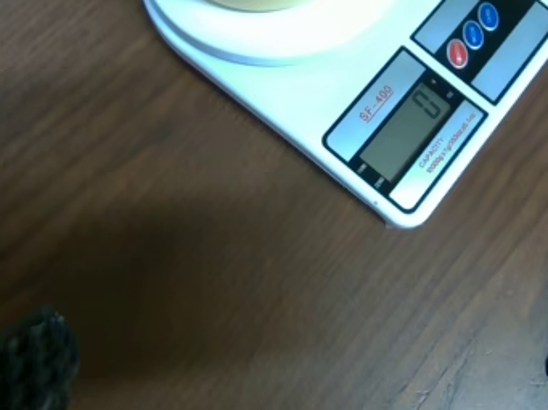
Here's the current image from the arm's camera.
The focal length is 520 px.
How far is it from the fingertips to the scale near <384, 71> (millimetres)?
185 millimetres
